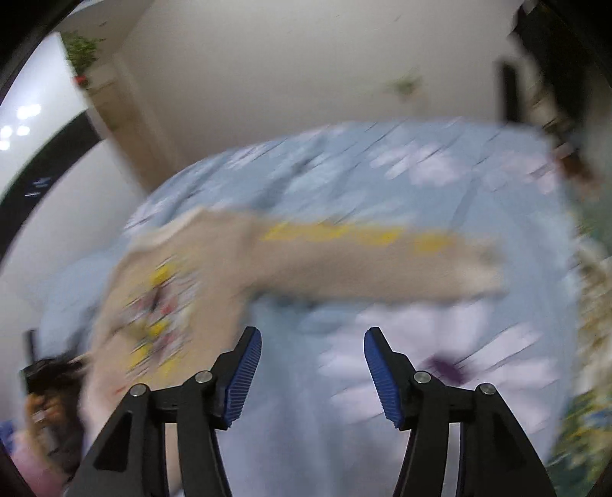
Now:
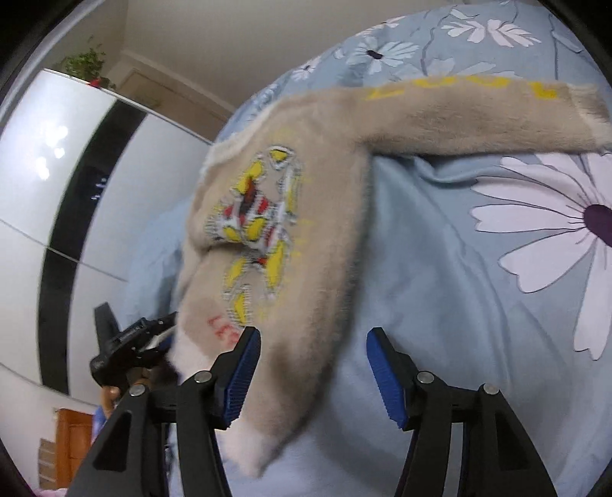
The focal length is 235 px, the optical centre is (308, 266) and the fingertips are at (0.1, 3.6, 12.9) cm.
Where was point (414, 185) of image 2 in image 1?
[279, 330]
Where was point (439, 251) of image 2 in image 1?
[285, 385]
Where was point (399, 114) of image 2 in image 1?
[285, 262]
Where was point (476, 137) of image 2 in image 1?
[351, 287]
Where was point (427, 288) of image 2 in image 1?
[271, 410]
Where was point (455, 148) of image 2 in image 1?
[331, 294]
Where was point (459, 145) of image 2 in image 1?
[335, 292]
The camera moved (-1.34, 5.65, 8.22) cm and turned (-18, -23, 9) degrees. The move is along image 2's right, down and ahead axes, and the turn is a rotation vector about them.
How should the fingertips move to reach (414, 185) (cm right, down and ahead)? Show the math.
Same point in image 1: (279, 330)
Lens distortion: too large to triangulate
Depth ≈ 19.1 cm
Right of the camera ≈ 9.7 cm
Down from the camera ≈ -7.5 cm
Offset = (right, down, depth) - fingertips = (9.7, -7.5, 19.1) - (0.1, 3.6, 12.9) = (9.6, -11.1, 6.2) cm
Is that point where the fingertips would close? no
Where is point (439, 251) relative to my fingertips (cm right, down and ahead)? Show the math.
Same point in image 1: (285, 385)
Lens distortion: too large to triangulate
Depth ≈ 16.1 cm
Right of the camera ≈ 10.1 cm
Down from the camera ≈ -1.2 cm
Offset = (right, down, depth) - fingertips = (10.1, -1.2, 16.1) - (0.1, 3.6, 12.9) = (10.0, -4.8, 3.2) cm
Is that point where the fingertips would close? no
